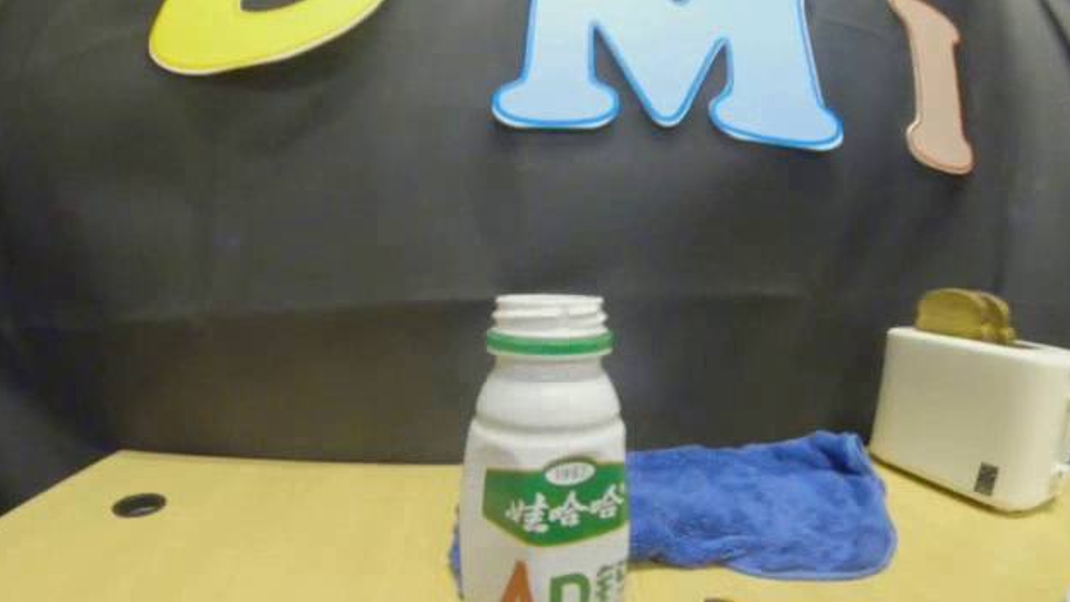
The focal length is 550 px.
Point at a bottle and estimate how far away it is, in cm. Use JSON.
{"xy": [542, 525], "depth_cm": 16.8}
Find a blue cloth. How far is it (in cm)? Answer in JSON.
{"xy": [770, 508], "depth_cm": 40.1}
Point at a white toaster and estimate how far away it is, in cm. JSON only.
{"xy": [976, 409], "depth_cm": 41.5}
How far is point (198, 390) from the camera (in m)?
0.500
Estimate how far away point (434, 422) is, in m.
0.542
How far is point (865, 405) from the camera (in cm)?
59.6
